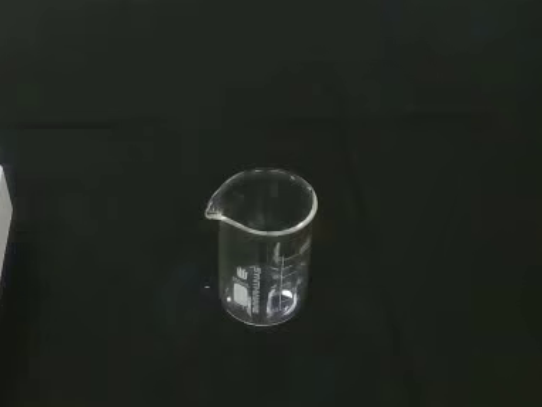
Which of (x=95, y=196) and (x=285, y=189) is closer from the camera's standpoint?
(x=285, y=189)

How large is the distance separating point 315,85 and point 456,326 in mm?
300

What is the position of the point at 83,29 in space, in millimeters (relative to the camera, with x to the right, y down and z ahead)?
(-199, -185, 898)

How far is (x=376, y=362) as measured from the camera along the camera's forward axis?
2.017 ft

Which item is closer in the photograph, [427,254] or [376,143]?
[427,254]

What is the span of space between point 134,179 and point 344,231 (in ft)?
0.599

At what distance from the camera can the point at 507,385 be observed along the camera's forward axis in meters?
0.610

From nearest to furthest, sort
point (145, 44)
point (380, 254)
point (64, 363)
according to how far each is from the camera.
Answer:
1. point (64, 363)
2. point (380, 254)
3. point (145, 44)

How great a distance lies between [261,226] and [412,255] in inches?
5.08

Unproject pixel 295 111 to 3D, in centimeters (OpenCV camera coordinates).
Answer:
(2.4, -8.7, 81.6)

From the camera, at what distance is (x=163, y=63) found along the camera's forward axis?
0.860m

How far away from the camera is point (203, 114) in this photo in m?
0.805

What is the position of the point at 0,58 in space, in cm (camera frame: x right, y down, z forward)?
(-27.2, -14.6, 85.2)

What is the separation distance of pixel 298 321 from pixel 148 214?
15.7cm

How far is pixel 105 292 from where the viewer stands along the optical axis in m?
0.643

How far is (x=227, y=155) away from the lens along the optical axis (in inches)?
30.05

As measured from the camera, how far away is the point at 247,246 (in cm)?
57.7

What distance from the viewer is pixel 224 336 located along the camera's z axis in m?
0.622

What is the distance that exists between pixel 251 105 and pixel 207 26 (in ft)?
0.477

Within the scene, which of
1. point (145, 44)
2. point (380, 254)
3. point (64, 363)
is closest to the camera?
point (64, 363)

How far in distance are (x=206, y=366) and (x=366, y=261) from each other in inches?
6.21

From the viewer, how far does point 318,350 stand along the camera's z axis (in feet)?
2.029
